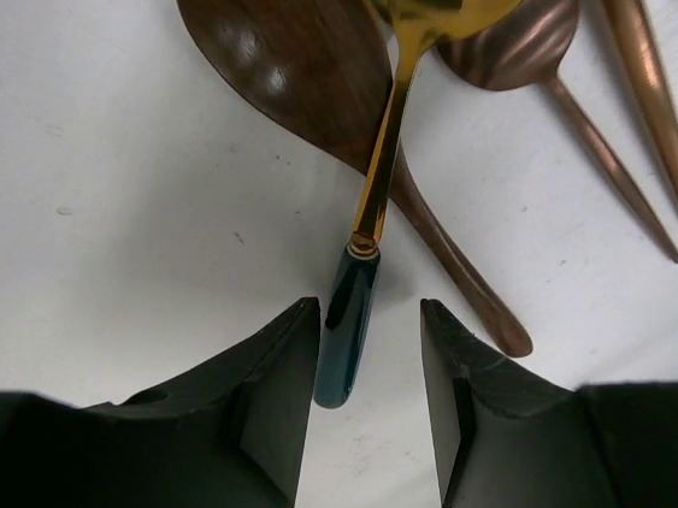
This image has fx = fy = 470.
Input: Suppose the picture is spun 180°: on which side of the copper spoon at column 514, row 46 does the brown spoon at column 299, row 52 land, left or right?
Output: right
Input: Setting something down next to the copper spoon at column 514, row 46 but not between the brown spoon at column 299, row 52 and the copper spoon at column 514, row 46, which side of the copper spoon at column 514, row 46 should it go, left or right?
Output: right
